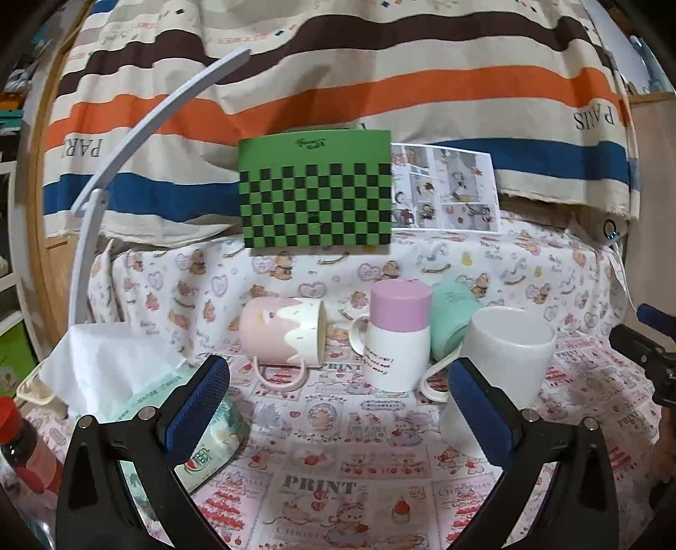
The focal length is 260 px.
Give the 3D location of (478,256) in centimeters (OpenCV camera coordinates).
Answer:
(18.7, -3.4, 30.6)

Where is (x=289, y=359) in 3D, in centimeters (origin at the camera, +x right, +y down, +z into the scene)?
(-5.2, 8.5, 27.5)

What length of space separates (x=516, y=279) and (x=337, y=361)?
0.281 meters

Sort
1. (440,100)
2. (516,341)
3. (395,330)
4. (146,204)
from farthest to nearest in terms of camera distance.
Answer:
1. (440,100)
2. (146,204)
3. (395,330)
4. (516,341)

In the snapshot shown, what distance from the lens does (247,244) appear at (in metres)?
0.298

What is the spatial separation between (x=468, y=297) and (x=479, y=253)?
69mm

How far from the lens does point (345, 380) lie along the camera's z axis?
28.1 cm

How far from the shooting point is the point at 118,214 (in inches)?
11.25

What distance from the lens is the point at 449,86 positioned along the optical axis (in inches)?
13.07

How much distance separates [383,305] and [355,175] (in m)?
0.142

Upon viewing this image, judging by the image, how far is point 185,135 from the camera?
28.3cm

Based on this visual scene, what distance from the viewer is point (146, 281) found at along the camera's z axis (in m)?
0.347

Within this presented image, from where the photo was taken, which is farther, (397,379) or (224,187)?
(224,187)

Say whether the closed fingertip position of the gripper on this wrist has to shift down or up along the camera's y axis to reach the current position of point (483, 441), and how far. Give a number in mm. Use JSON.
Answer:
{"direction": "down", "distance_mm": 20}

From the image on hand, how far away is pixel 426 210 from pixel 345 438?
346 mm

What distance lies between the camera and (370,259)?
312mm

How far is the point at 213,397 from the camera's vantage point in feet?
0.292

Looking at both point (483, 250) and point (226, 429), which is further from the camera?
point (483, 250)

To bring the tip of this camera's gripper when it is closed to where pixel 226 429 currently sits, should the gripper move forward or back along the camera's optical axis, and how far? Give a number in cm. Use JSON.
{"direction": "forward", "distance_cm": 3.8}

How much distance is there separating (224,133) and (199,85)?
0.519 feet

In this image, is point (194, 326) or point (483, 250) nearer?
point (483, 250)

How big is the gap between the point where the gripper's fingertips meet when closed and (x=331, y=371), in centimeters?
18.4

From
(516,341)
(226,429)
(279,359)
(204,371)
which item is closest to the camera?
(204,371)

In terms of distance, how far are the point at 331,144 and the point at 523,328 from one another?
0.253 meters

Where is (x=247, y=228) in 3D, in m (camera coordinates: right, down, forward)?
(-0.105, -0.063, 0.291)

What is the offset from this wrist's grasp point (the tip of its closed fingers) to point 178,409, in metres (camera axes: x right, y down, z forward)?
(-0.052, 0.007, -0.064)

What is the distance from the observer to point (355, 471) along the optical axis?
163 millimetres
